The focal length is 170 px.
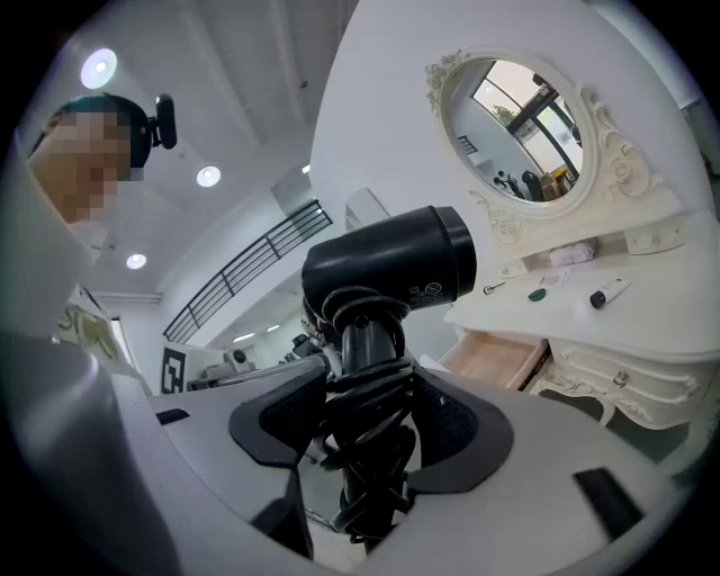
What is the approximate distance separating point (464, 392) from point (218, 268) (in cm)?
470.7

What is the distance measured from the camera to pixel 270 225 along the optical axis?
3537 millimetres

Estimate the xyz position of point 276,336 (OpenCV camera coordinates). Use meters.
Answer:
(-2.748, 1.597, 4.761)

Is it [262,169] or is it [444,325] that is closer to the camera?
[444,325]

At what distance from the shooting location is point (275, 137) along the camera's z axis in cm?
318.2

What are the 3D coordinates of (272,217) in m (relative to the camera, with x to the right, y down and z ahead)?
(-2.192, -1.597, 3.577)

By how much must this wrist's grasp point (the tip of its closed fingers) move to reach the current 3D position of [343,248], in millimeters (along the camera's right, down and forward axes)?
(-9, -81, 18)

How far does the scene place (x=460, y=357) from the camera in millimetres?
591

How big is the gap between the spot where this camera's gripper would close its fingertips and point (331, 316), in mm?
38

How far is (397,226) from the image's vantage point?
117 millimetres

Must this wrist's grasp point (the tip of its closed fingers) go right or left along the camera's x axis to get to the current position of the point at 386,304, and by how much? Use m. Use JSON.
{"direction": "right", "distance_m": 0.021}

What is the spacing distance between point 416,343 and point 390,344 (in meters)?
1.535

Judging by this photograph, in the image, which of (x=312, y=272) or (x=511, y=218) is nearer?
(x=312, y=272)

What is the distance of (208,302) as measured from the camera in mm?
3108

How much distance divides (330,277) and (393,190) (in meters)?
1.314

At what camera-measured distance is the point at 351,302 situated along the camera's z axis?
0.115 m

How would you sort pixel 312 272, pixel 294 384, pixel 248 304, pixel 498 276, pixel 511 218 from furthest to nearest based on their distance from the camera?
pixel 248 304 → pixel 498 276 → pixel 511 218 → pixel 312 272 → pixel 294 384

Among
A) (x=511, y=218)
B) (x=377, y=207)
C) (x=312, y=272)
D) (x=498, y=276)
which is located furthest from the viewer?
(x=377, y=207)

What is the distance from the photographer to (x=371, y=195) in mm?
1518

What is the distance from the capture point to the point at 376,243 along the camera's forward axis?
0.117 metres

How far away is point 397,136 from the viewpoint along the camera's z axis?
772 millimetres

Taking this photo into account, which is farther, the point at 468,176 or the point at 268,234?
the point at 268,234

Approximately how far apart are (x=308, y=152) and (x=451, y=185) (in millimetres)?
4416

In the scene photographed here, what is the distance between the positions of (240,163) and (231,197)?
0.865 meters

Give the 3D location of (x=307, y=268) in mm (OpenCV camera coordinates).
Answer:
(-45, -13, 128)

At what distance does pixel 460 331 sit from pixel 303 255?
3337 mm

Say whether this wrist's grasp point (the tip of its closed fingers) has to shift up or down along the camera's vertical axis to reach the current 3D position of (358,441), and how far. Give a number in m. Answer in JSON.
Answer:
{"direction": "down", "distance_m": 0.035}
